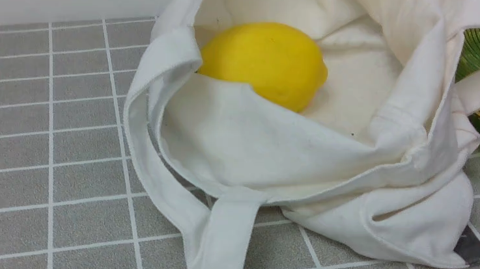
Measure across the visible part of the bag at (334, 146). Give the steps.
Actual size ≈ 19.5 cm
Edge pixels: (129, 146), (476, 146)
Size in the image = 476 − 129 = 347 px
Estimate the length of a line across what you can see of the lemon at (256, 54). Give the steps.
Actual size ≈ 7.8 cm
Edge pixels: (214, 37), (324, 81)
Size in the image = √((324 − 214)² + (81 − 37)²) = 118 px
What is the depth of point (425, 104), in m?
0.292
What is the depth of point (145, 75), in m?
0.285
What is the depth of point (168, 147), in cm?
33.9
